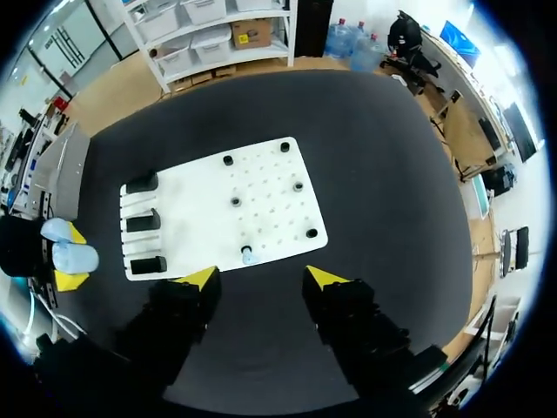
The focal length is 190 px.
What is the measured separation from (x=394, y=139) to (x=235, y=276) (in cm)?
34.1

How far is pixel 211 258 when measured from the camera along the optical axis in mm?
213

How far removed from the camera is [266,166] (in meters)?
0.243

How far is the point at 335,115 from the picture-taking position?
0.271 m

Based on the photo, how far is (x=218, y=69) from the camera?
126.9 centimetres

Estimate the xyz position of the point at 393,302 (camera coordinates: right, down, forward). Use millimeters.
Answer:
(185, 146, 193)

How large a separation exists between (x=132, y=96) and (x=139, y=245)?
208.0cm

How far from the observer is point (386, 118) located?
272 millimetres

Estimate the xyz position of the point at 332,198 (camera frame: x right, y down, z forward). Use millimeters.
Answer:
(87, -7, 235)

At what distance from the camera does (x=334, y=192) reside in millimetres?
237

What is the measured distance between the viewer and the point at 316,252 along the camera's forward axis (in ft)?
0.714

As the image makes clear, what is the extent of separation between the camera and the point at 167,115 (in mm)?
283

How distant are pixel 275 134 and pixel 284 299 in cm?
22.8

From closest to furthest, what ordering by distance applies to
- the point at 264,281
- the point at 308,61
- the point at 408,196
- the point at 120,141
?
the point at 264,281 → the point at 408,196 → the point at 120,141 → the point at 308,61

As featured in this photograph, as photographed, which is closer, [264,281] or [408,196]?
[264,281]

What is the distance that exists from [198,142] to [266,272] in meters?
0.214

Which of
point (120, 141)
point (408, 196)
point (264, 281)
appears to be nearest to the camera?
point (264, 281)

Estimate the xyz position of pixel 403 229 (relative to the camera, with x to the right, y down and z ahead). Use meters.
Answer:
(0.204, 0.040, 0.220)

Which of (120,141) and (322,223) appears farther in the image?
(120,141)

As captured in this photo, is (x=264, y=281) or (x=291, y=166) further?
(x=291, y=166)

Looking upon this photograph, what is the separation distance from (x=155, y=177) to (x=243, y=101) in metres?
0.190

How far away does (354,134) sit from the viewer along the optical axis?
261 mm
